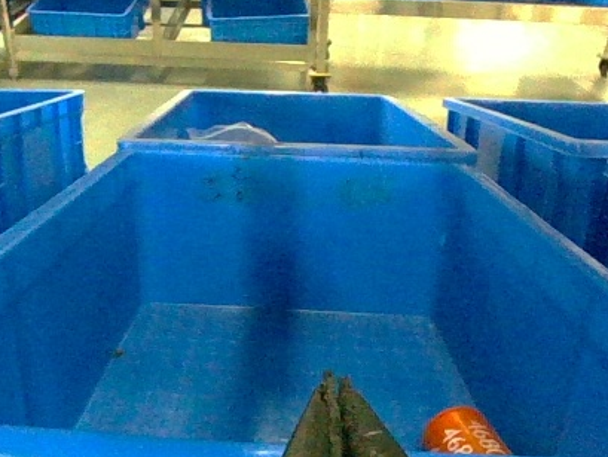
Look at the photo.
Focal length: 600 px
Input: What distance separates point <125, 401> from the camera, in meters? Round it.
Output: I'd estimate 0.44 meters.
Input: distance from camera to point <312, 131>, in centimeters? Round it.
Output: That's 100 centimeters.
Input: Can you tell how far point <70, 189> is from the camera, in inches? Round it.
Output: Around 16 inches.
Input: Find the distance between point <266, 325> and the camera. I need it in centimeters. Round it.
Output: The depth is 56 centimeters.
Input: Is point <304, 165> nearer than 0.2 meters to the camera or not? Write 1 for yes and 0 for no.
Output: 0
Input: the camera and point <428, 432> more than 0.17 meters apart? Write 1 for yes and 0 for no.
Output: 1
